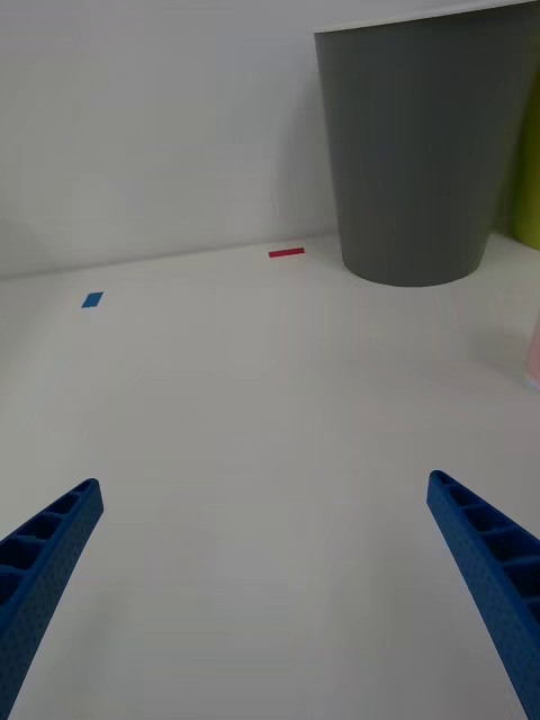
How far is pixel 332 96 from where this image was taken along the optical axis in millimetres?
394

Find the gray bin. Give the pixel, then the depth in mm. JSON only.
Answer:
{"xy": [421, 145], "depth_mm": 372}

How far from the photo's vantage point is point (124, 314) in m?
0.486

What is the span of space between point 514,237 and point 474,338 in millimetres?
231

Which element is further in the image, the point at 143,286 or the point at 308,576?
the point at 143,286

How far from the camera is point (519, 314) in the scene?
1.302 feet

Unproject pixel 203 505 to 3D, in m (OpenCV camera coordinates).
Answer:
(-0.039, 0.086, 0.266)

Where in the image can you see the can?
(532, 361)

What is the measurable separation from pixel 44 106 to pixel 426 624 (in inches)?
23.39

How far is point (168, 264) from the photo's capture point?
0.581 metres

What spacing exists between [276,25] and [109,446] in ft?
1.504

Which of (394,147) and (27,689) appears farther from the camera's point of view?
(394,147)

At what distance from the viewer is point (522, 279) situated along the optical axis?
447 mm

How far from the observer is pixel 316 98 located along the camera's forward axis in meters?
0.505

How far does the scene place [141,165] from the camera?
53.4 centimetres

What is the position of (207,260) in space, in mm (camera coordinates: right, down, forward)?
(-80, -134, 581)

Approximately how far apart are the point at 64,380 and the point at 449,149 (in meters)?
0.391

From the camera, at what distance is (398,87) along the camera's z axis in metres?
0.347

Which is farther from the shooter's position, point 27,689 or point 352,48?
point 352,48
